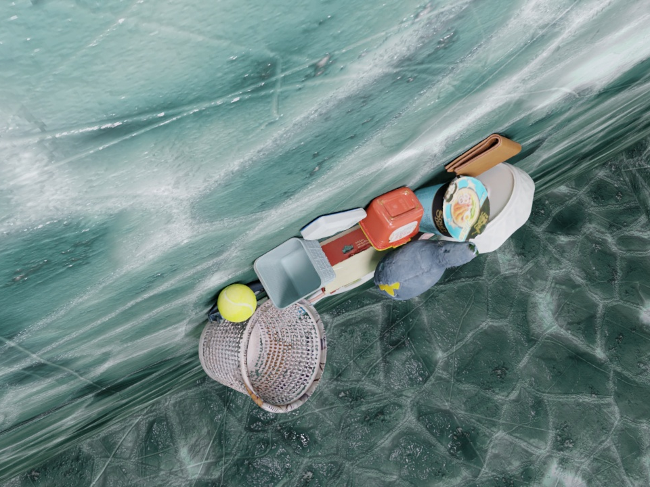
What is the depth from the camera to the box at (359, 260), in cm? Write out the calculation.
Edge pixels: (325, 294), (390, 250)
True span across the view ≈ 14.7 cm
Span in the image = √((390 − 325)² + (294 − 250)²) = 78 px
Focal length ≈ 620 px
Depth = focal length × true span / span in the image = 620 × 14.7 / 78 = 116.8 cm
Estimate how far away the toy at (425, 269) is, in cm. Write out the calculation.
Edge pixels: (389, 297), (471, 242)
True span across the view ≈ 17.2 cm
Span in the image = √((471 − 389)² + (297 − 242)²) = 99 px
Depth = focal length × true span / span in the image = 620 × 17.2 / 99 = 107.7 cm
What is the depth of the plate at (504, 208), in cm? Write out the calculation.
Edge pixels: (500, 163), (491, 252)
True span across the view ≈ 16.5 cm
Span in the image = √((500 − 491)² + (252 − 163)²) = 89 px
Depth = focal length × true span / span in the image = 620 × 16.5 / 89 = 114.9 cm
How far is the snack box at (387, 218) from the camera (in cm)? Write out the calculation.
Edge pixels: (363, 232), (421, 203)
True span across the view ≈ 10.6 cm
Span in the image = √((421 − 363)² + (232 − 203)²) = 65 px
Depth = focal length × true span / span in the image = 620 × 10.6 / 65 = 101.1 cm
